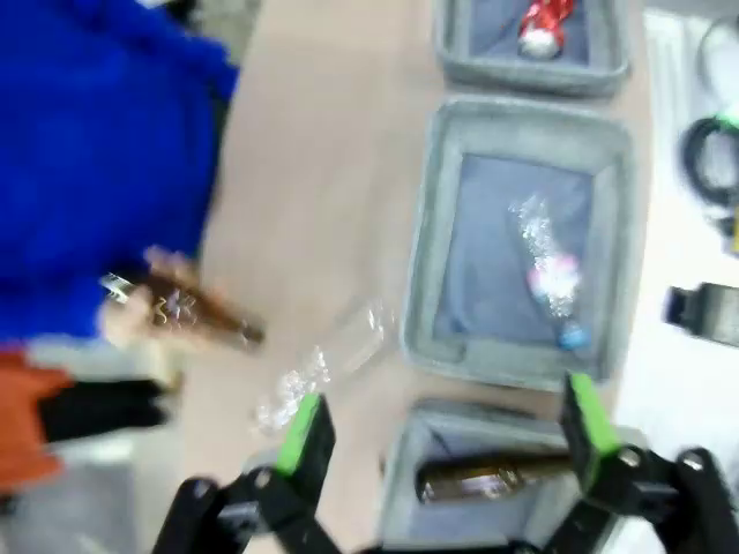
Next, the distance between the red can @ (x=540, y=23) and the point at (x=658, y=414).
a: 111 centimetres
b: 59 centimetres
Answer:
b
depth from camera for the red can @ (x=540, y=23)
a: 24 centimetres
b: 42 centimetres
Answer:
b
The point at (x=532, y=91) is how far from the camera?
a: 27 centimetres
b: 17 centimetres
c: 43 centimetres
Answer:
c
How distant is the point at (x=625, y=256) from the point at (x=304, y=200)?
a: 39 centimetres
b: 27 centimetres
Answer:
a
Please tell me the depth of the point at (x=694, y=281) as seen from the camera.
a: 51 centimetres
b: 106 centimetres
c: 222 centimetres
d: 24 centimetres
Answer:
a
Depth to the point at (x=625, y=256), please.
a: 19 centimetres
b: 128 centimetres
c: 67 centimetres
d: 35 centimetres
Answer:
d
